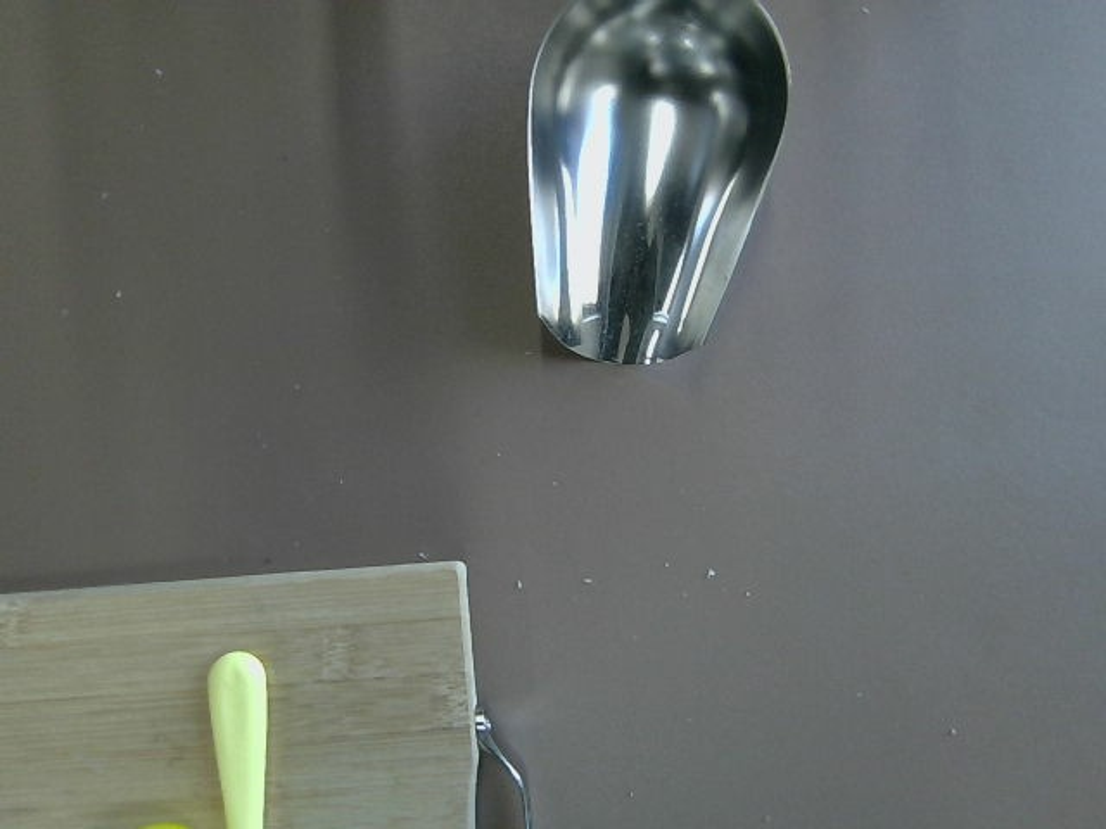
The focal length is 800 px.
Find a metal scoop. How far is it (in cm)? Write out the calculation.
Position in the image: (659, 95)
Endpoints: (531, 182), (764, 182)
Apparent size = 764 - 531 = 233 px
Actual size ≈ 8.9 cm
Depth = focal length × actual size / apparent size = 800 × 8.9 / 233 = 30.6 cm
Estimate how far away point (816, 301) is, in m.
0.335
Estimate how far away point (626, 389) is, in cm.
33.6
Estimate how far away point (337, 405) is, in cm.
33.7
